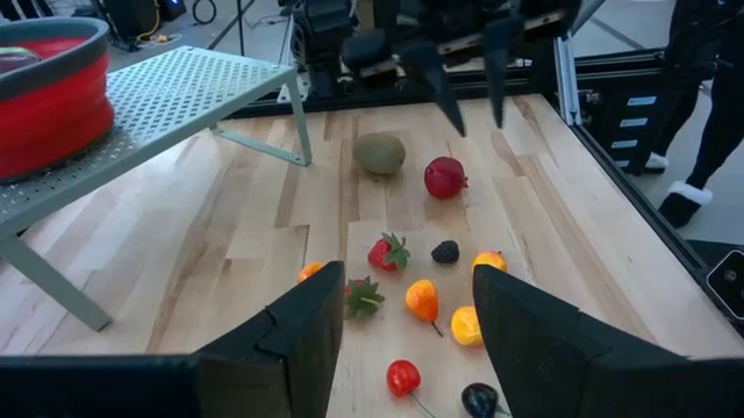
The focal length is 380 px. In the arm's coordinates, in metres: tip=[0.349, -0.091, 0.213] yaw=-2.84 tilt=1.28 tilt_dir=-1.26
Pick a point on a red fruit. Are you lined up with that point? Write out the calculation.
Red fruit: at (445, 180)
Going straight down, the gripper lands: below the image
Offset right in the image ≈ 0.062 m
Offset up in the image ≈ 0.284 m
Image right, in the arm's axes = (cos(yaw), sin(yaw)) = (cos(-2.84), sin(-2.84)) = (-0.955, -0.297)
Image up, in the arm's axes = (-sin(yaw), cos(yaw)) = (0.297, -0.955)
Move = offset right * image right + offset up * image up = 0.062 * (-0.955, -0.297) + 0.284 * (0.297, -0.955) = (0.025, -0.290) m
Target = tip + move = (0.349, -0.091) + (0.025, -0.290) = (0.374, -0.381) m
Length of the move = sqrt(0.025^2 + (-0.290)^2) = 0.291 m
Lined up (within 0.02 m)? 0.291 >= 0.02, so no
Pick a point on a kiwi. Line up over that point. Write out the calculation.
Kiwi: at (378, 146)
Going straight down, the gripper lands: below the image
Offset right in the image ≈ -0.012 m
Offset up in the image ≈ 0.347 m
Image right, in the arm's axes = (cos(yaw), sin(yaw)) = (cos(-2.84), sin(-2.84)) = (-0.955, -0.297)
Image up, in the arm's axes = (-sin(yaw), cos(yaw)) = (0.297, -0.955)
Move = offset right * image right + offset up * image up = -0.012 * (-0.955, -0.297) + 0.347 * (0.297, -0.955) = (0.115, -0.328) m
Target = tip + move = (0.349, -0.091) + (0.115, -0.328) = (0.464, -0.419) m
Length of the move = sqrt(0.115^2 + (-0.328)^2) = 0.348 m
Already lined up (within 0.02 m)? 0.348 >= 0.02, so no
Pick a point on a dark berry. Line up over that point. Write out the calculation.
Dark berry: at (445, 254)
Going straight down, the gripper lands: below the image
Offset right in the image ≈ 0.051 m
Offset up in the image ≈ 0.190 m
Image right, in the arm's axes = (cos(yaw), sin(yaw)) = (cos(-2.84), sin(-2.84)) = (-0.955, -0.297)
Image up, in the arm's axes = (-sin(yaw), cos(yaw)) = (0.297, -0.955)
Move = offset right * image right + offset up * image up = 0.051 * (-0.955, -0.297) + 0.190 * (0.297, -0.955) = (0.008, -0.197) m
Target = tip + move = (0.349, -0.091) + (0.008, -0.197) = (0.357, -0.288) m
Length of the move = sqrt(0.008^2 + (-0.197)^2) = 0.197 m
Already lined up (within 0.02 m)? 0.197 >= 0.02, so no
